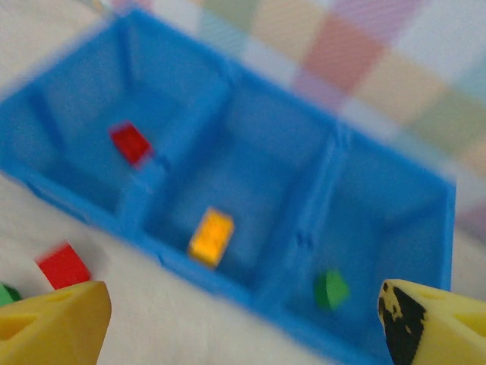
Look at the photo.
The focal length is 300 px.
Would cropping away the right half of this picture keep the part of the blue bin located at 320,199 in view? No.
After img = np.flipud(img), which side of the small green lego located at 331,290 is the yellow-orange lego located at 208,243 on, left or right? Left.
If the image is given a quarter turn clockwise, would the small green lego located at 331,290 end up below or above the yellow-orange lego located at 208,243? Below.
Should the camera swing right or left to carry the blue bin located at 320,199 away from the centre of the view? Left.
